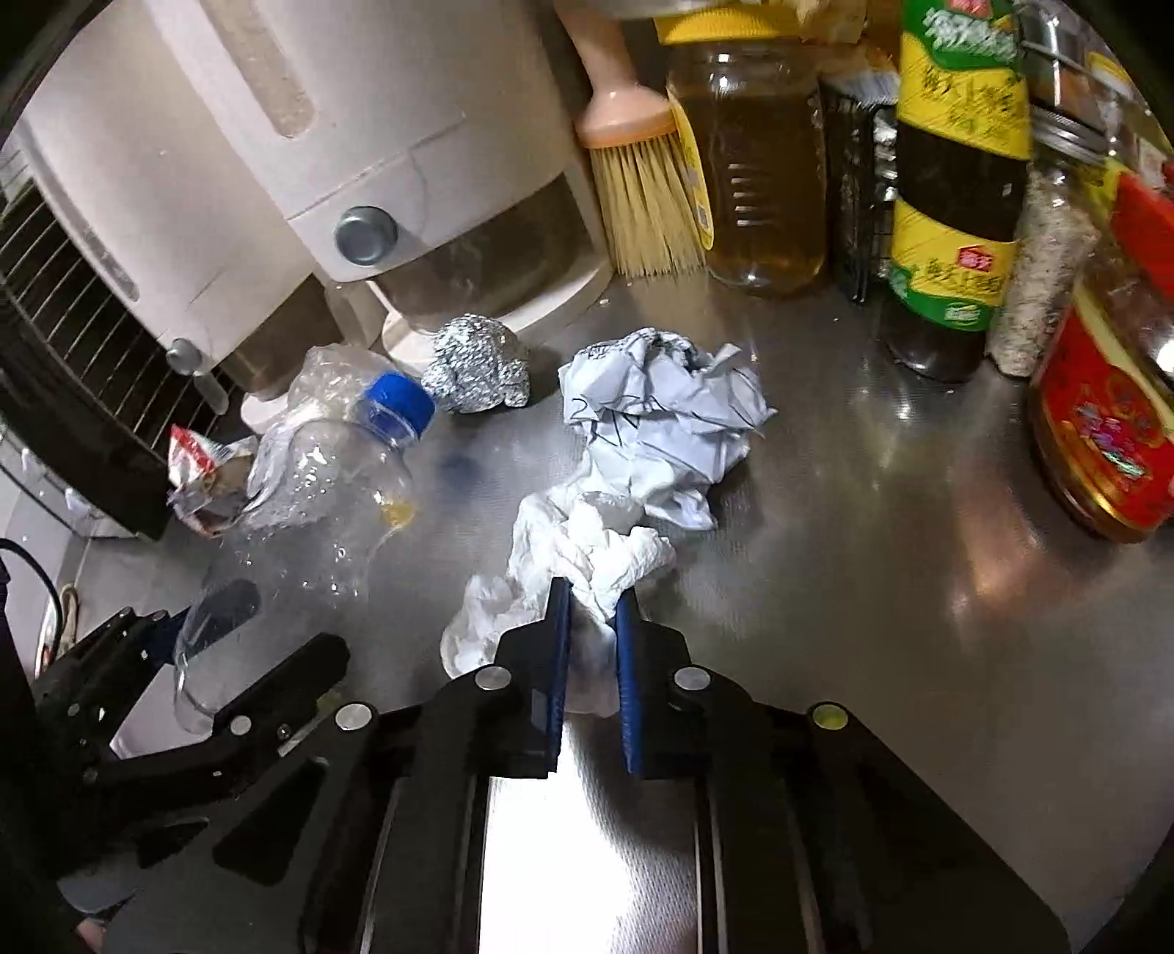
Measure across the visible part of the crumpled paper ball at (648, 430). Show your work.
True size ≈ 4.8 cm
Endpoints: (620, 492), (689, 340)
Size in the image = √((689 − 620)² + (492 − 340)²) = 167 px
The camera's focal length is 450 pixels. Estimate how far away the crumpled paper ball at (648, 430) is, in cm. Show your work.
Distance = focal length × true size / size in the image = 450 × 4.8 / 167 = 12.9 cm
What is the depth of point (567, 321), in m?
0.219
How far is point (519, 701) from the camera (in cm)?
7.5
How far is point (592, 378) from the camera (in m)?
0.120
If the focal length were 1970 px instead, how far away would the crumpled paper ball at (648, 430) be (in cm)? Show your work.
Distance = focal length × true size / size in the image = 1970 × 4.8 / 167 = 56.6 cm
